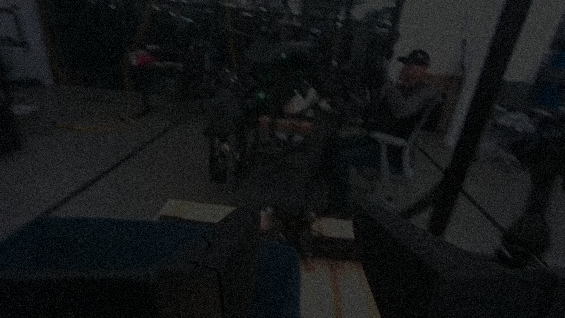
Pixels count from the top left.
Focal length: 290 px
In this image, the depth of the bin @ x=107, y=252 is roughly 16.8 inches.
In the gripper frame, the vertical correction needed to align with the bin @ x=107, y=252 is 8.6 inches down.
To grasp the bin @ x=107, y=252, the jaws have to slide left.
